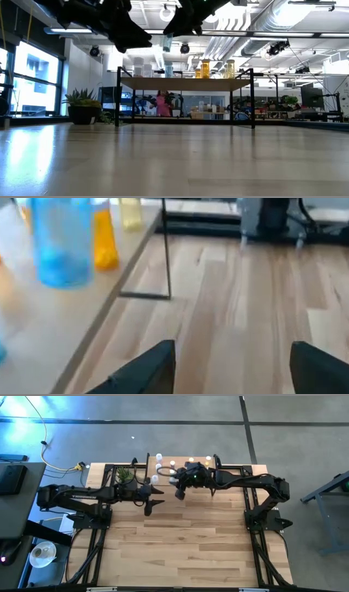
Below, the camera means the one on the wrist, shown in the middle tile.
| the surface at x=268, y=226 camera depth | 58.8 centimeters |
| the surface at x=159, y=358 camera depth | 8.8 centimeters |
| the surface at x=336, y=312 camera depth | 42.5 centimeters |
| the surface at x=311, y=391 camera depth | 8.5 centimeters |
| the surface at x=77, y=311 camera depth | 23.9 centimeters |
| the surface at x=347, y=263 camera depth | 52.4 centimeters |
